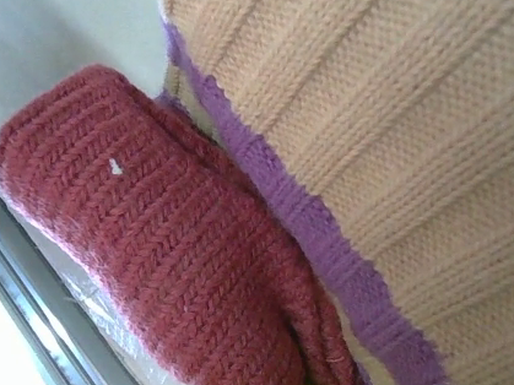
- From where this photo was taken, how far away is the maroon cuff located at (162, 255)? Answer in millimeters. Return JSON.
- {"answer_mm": 73}
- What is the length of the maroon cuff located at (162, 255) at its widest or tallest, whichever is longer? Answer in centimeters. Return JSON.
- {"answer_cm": 6.2}
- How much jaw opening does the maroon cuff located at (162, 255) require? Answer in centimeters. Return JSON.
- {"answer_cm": 2.9}
